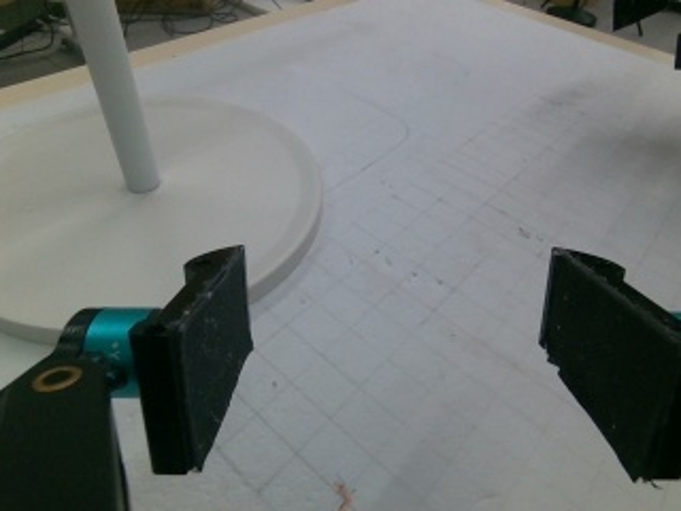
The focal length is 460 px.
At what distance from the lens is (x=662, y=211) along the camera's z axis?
1.013 ft

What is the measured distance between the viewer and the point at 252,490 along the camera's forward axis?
0.173 metres

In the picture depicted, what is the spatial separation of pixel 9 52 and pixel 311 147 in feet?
6.501

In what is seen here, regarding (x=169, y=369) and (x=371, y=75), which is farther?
(x=371, y=75)

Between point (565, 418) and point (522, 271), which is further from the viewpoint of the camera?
point (522, 271)

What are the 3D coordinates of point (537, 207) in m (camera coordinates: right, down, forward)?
(0.131, -0.032, 0.302)

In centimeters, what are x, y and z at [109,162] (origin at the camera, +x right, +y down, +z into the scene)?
(-14.2, -5.7, 28.6)

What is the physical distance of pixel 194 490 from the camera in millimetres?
172

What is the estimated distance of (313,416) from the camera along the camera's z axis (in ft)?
0.637

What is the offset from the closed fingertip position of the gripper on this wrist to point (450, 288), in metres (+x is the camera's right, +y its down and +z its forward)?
(0.047, 0.010, 0.135)

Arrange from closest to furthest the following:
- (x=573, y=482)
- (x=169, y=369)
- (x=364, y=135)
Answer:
(x=169, y=369), (x=573, y=482), (x=364, y=135)

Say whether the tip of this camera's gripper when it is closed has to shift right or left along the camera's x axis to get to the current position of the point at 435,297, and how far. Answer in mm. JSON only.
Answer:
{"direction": "right", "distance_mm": 38}

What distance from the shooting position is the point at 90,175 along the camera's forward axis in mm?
277

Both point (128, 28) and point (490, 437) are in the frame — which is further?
point (128, 28)

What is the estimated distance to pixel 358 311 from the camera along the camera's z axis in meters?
0.233

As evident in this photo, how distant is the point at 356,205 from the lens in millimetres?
291

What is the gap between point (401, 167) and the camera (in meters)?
0.323

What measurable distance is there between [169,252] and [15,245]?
0.076m

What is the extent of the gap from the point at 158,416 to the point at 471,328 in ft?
0.605

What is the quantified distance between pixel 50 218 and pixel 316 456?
7.45 inches

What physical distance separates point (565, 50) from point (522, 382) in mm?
437

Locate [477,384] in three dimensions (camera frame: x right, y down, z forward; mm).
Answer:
(63, 59, 210)

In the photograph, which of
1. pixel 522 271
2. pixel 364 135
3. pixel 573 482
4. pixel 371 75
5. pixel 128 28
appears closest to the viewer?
pixel 573 482

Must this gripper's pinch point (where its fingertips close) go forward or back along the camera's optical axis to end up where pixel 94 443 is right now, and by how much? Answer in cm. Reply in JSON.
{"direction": "back", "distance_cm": 6.1}

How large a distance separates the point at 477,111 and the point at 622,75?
20.0 centimetres

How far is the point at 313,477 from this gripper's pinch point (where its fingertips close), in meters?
0.103

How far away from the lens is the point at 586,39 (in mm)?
530
